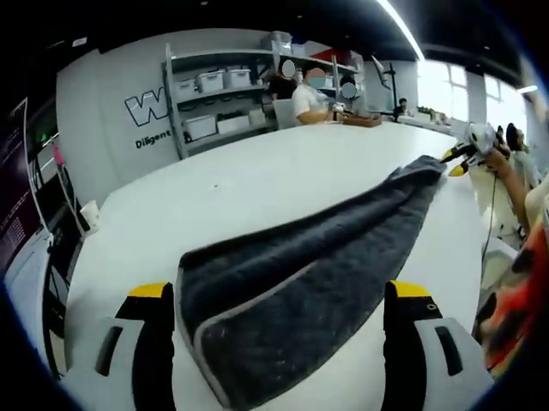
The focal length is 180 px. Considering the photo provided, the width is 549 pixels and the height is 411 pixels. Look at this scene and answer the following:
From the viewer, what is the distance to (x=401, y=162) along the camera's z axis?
48.7 cm

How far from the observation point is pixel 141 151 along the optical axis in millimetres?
1879

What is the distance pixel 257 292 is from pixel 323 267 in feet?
0.27

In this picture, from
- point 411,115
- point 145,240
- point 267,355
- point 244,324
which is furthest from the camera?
point 411,115

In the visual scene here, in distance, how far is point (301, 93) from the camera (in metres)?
1.39

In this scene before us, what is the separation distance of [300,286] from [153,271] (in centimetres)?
22.5

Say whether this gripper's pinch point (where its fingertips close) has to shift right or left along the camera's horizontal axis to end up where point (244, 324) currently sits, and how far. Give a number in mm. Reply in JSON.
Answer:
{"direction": "left", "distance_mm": 31}

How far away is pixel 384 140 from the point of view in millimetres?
749

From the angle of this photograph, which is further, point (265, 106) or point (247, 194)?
point (265, 106)

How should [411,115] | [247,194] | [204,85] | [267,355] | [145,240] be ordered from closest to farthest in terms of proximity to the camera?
[267,355] → [145,240] → [247,194] → [204,85] → [411,115]

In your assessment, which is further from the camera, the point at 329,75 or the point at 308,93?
the point at 329,75

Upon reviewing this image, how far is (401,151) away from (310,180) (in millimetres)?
471

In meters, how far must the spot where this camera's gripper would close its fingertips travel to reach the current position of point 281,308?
0.07

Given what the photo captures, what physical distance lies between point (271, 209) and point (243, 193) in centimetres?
10.7

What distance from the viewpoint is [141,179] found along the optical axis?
74.1 cm

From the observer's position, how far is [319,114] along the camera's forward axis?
4.532ft

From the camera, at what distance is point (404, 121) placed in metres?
2.14

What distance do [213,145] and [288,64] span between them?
61.50 inches

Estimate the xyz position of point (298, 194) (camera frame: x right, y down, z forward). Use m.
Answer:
(0.041, -0.023, 0.378)

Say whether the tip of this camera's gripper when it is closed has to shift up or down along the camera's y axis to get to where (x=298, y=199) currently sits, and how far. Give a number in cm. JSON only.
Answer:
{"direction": "up", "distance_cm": 6.4}

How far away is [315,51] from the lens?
3.04 m

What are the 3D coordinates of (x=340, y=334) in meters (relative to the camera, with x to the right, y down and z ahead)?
(0.058, 0.119, 0.130)

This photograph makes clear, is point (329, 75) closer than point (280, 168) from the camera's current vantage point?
No

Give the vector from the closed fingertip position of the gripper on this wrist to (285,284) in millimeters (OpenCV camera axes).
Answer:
(10, 38, 67)

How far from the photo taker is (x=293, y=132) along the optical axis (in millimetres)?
1082

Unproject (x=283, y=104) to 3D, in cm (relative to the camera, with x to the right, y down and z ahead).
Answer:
(5.4, -104.1, 167.3)

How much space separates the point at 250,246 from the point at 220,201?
0.606 ft
